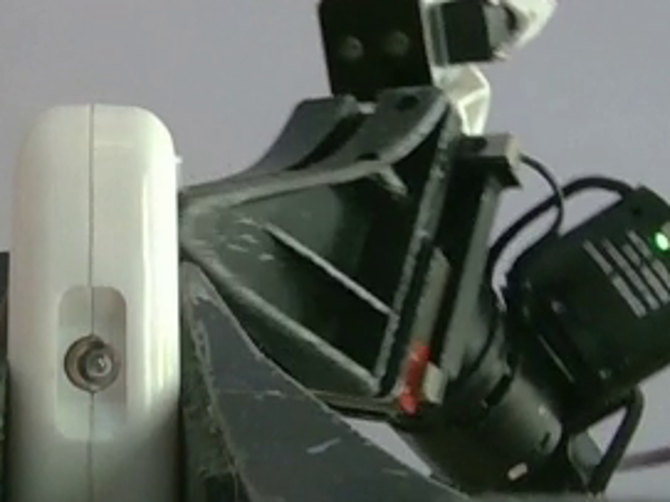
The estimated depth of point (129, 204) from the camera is 10.7 centimeters.
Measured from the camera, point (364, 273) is 32.0 centimeters away.
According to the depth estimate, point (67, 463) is 10.1 centimeters from the camera.
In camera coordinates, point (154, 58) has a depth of 84.0 centimeters.
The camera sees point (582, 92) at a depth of 84.3 centimeters.
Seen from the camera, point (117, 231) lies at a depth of 10.6 centimeters.
